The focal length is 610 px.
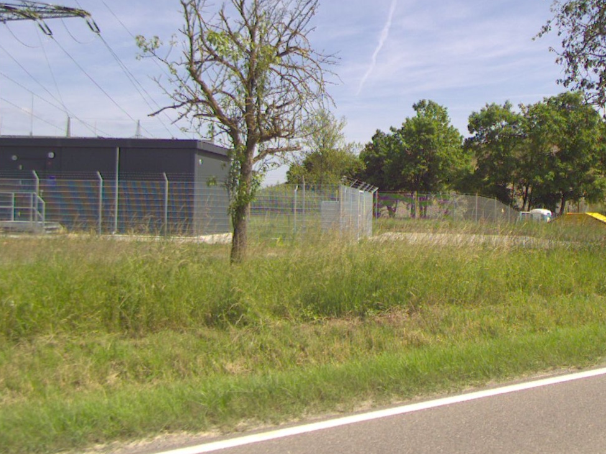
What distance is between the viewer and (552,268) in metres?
9.22

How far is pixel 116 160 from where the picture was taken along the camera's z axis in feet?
83.4

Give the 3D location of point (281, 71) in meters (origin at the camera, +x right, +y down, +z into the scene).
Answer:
(-0.25, -1.81, 7.37)

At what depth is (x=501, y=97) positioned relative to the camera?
53.7 metres

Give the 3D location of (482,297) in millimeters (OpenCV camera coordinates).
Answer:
(2503, 957, 8414)

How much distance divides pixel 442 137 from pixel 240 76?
63.0 meters

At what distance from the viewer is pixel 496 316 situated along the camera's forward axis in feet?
26.1

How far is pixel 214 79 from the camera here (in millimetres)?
8035

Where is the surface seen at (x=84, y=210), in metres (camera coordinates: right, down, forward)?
(-7.87, -0.61, 23.00)

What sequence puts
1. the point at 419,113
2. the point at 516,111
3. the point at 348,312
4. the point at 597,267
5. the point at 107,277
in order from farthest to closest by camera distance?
the point at 419,113
the point at 516,111
the point at 597,267
the point at 348,312
the point at 107,277

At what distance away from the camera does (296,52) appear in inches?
311

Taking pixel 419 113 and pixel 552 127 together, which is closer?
pixel 552 127

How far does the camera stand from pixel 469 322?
7.43m

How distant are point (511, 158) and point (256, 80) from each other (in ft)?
157

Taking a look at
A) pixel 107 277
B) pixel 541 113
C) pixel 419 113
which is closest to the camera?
pixel 107 277

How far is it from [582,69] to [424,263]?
6.51 meters

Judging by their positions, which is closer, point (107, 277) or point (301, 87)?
point (107, 277)

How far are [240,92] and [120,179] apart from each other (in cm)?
1505

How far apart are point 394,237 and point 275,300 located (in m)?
2.43

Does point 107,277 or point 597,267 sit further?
point 597,267

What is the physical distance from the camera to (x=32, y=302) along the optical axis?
20.8ft

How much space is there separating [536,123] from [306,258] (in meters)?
44.1

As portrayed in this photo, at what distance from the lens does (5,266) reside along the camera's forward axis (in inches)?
265
